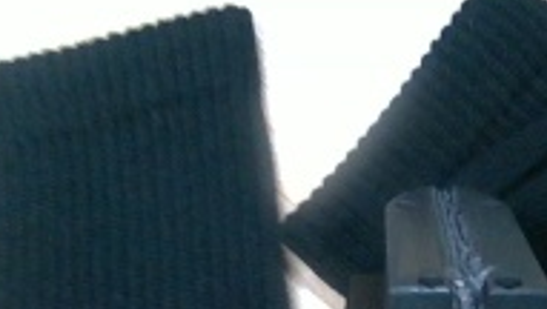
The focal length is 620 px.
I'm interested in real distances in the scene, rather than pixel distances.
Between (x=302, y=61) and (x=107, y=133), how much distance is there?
0.145 ft

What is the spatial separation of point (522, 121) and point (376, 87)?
0.116 ft

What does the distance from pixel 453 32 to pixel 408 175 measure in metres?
0.040

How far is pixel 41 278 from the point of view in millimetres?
133

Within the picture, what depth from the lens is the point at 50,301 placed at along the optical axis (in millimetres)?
131

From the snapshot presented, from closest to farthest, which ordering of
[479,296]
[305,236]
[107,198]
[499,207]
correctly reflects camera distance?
[479,296] → [499,207] → [305,236] → [107,198]

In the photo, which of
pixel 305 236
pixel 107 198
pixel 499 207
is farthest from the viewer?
pixel 107 198

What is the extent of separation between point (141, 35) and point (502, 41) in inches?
3.07

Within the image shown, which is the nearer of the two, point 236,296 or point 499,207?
point 499,207

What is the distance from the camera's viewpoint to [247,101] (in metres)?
0.136

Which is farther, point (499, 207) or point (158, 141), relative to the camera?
point (158, 141)

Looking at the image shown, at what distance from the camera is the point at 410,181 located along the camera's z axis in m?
0.107

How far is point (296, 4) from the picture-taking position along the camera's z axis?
0.143 m

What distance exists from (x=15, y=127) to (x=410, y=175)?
8.8cm

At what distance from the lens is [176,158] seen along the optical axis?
0.443 ft

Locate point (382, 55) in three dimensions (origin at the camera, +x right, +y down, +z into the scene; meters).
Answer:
(0.024, -0.021, 0.134)

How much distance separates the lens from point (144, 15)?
0.151 meters

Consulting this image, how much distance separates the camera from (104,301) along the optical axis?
0.128m

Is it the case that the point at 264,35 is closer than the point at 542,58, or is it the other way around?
the point at 542,58

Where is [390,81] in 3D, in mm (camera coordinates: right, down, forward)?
(25, -15, 131)

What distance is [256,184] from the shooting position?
0.129m

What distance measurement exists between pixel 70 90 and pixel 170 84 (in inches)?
0.88

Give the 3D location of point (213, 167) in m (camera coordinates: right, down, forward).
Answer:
(-0.012, 0.003, 0.133)
